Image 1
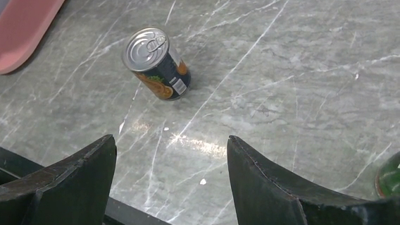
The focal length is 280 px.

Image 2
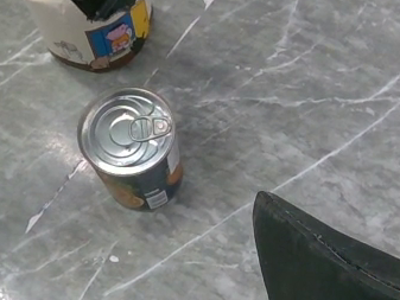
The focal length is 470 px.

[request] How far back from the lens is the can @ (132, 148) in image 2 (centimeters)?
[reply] 34.6 centimetres.
